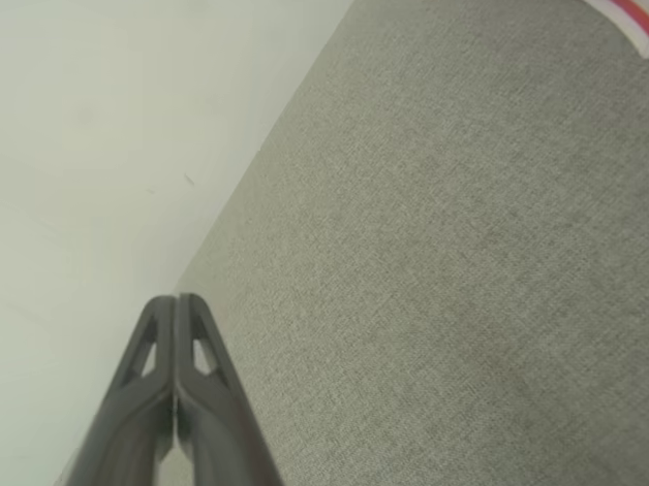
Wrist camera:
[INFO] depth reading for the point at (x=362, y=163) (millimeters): 312
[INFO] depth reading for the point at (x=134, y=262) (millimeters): 609
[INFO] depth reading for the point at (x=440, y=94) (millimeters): 279
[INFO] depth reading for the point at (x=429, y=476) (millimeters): 189
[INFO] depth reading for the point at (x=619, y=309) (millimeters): 171
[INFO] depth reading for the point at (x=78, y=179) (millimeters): 544
